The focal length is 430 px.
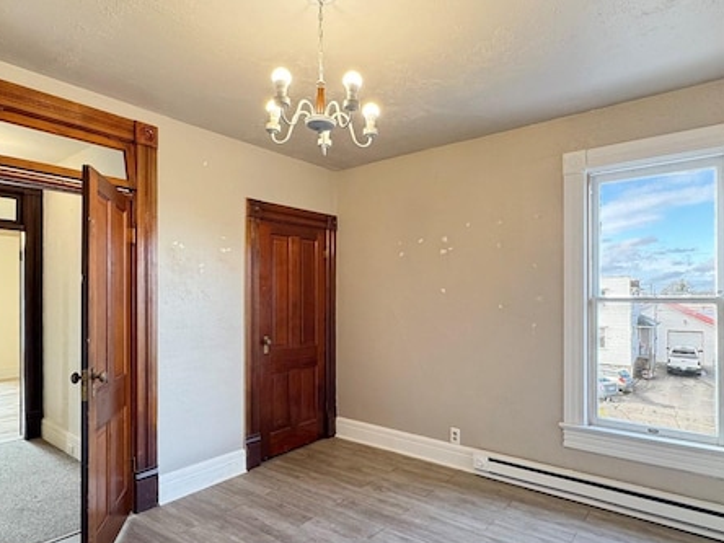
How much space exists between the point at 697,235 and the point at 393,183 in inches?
91.1

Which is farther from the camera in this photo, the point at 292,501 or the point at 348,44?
the point at 292,501

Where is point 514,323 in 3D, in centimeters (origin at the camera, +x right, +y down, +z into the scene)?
(117, 41, 323)

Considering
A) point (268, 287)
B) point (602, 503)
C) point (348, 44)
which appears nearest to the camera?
point (348, 44)

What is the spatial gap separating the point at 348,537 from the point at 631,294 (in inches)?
94.3

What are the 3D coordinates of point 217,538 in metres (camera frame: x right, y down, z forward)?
(-0.84, 1.58, 2.43)

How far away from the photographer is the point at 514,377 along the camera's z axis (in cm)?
321

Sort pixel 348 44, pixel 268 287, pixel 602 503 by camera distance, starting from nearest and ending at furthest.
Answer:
pixel 348 44 < pixel 602 503 < pixel 268 287

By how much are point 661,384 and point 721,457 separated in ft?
1.62

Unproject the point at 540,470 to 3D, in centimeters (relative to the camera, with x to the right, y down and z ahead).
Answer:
(129, 144, 298)

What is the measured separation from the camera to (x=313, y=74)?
2527 mm

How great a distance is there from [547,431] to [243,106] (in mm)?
3104

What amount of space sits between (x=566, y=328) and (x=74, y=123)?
3.44m

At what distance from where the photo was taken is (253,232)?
364 centimetres

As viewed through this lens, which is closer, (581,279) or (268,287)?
(581,279)

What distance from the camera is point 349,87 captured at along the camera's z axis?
177 cm

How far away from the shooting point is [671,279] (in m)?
2.71

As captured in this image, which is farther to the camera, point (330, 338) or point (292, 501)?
point (330, 338)

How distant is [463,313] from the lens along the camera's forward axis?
3506 mm

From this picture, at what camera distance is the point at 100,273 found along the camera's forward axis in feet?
7.52

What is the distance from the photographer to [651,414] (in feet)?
8.90

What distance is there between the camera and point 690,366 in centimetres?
261

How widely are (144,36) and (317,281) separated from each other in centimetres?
248
